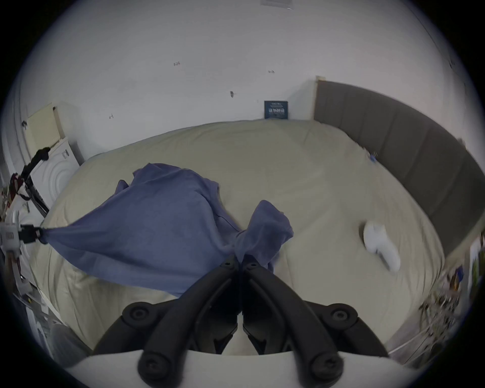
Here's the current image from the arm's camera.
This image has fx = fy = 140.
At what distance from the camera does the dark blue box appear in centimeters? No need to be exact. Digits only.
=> 90
